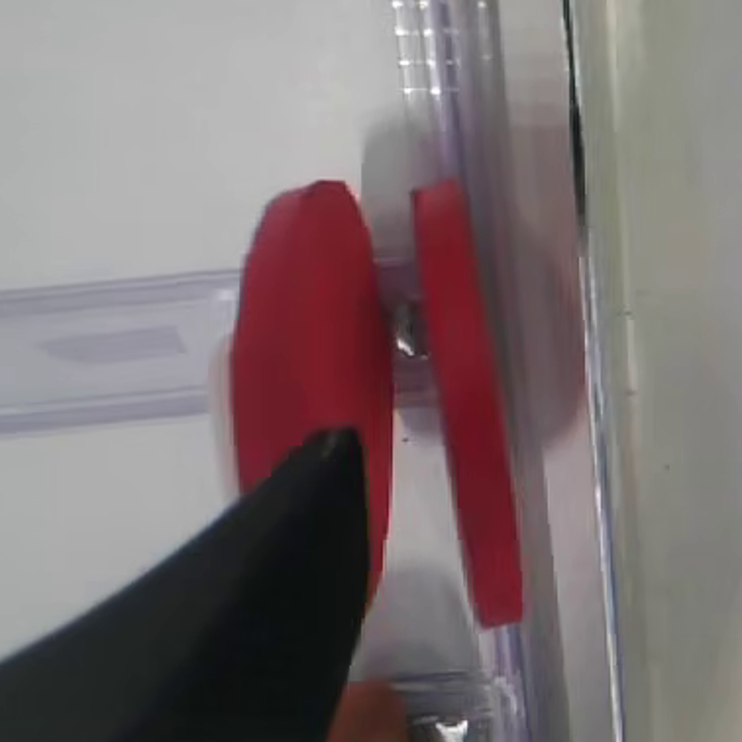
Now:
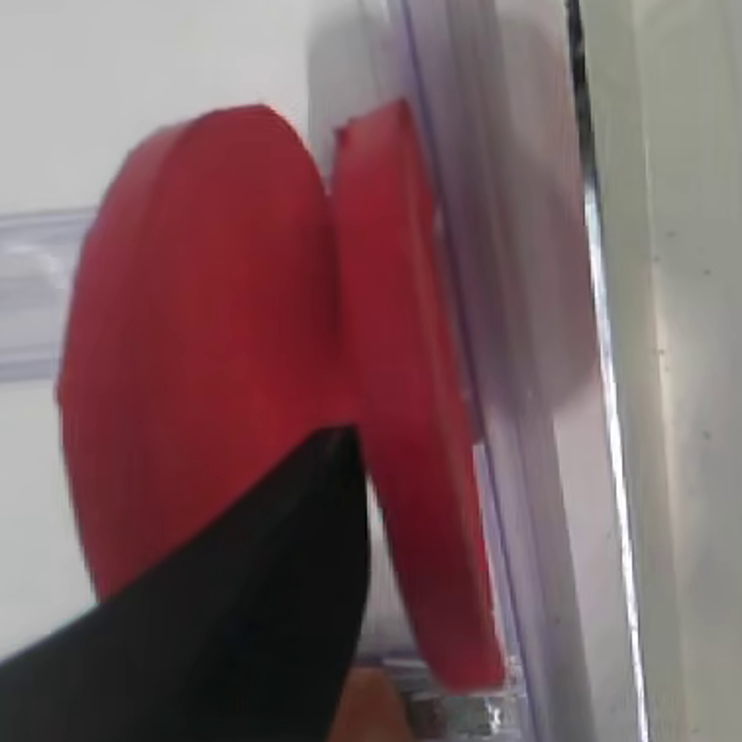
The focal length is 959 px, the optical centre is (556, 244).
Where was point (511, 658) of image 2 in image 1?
[503, 679]
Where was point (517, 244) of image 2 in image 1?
[519, 303]
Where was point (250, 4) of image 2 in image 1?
[321, 114]
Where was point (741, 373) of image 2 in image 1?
[697, 412]
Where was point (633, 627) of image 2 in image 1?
[608, 647]
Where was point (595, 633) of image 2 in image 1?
[576, 655]
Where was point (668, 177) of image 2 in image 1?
[638, 249]
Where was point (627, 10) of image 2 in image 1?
[608, 121]
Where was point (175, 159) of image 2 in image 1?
[306, 206]
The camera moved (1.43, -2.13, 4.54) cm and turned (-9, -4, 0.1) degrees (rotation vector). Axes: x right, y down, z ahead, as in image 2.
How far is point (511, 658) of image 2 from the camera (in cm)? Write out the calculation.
Same point in image 1: (503, 679)
Lens distortion: small
Without the rotation = (503, 679) rotated by (9, 4, -0.1) degrees = (572, 508)
Disparity in y = 508 - 658 = -150 px
Pixels from centre = 508 - 244 = 264 px
Depth = (focal length * move down - pixels from centre * move ahead) / disparity = (959 * (-2.13) - 264 * 4.54) / (-150) = (-2042.67 - 1198.56) / (-150) = -3241.23 / (-150) = 21.6 cm
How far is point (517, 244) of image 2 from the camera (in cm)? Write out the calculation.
Same point in image 1: (519, 303)
Lens distortion: small
Without the rotation = (519, 303) rotated by (9, 4, -0.1) degrees = (586, 152)
Disparity in y = 152 - 244 = -92 px
Pixels from centre = 152 - 244 = -92 px
Depth = (focal length * move down - pixels from centre * move ahead) / disparity = (959 * (-2.13) - (-92) * 4.54) / (-92) = (-2042.67 - (-417.68)) / (-92) = -1624.99 / (-92) = 17.7 cm
